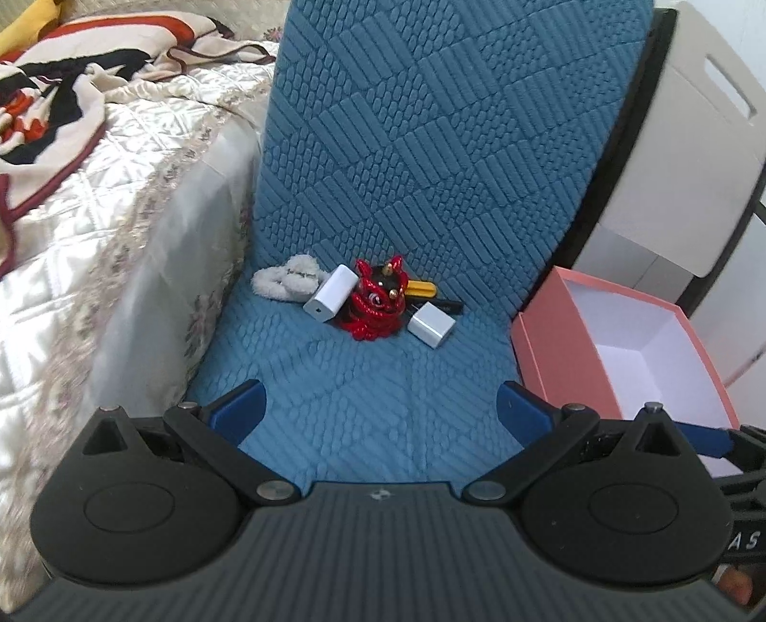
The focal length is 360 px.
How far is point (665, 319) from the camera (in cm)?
45.0
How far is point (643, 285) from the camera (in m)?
0.681
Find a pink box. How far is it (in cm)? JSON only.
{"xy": [607, 346], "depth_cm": 48.5}
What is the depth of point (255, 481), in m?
0.062
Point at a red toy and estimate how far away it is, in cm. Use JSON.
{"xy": [371, 314], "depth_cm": 36.7}
